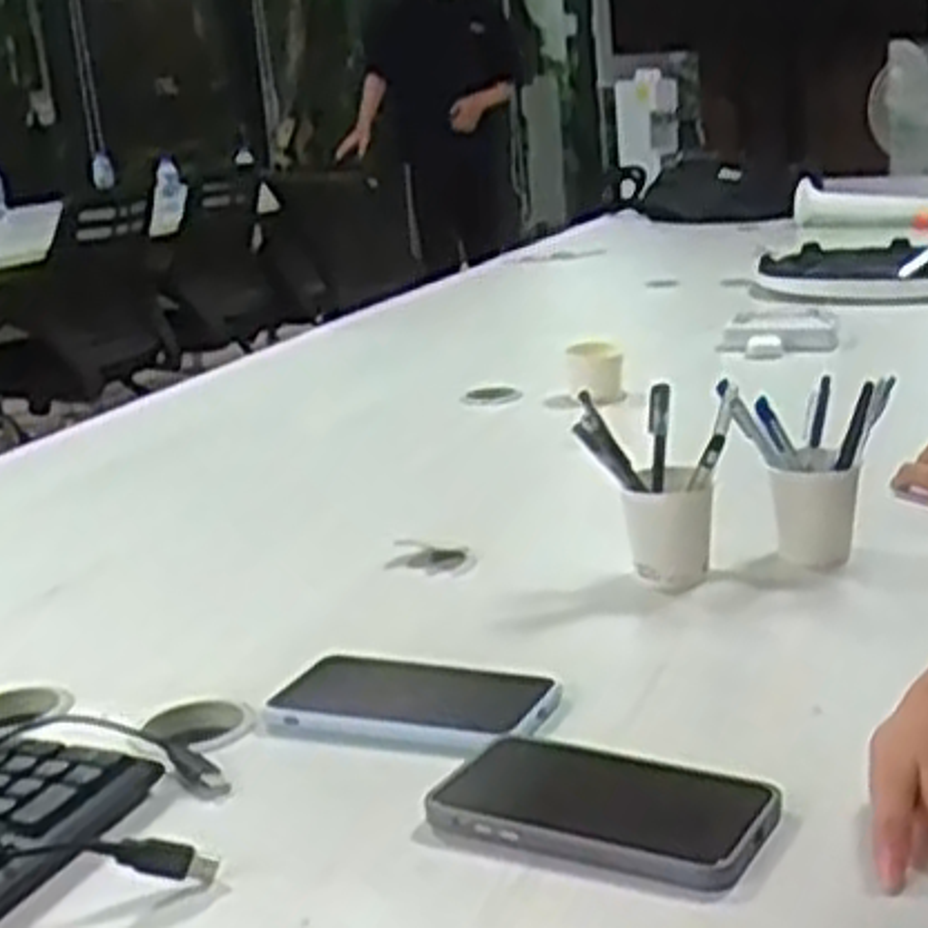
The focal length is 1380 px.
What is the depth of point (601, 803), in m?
0.666
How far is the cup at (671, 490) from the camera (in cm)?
100.7
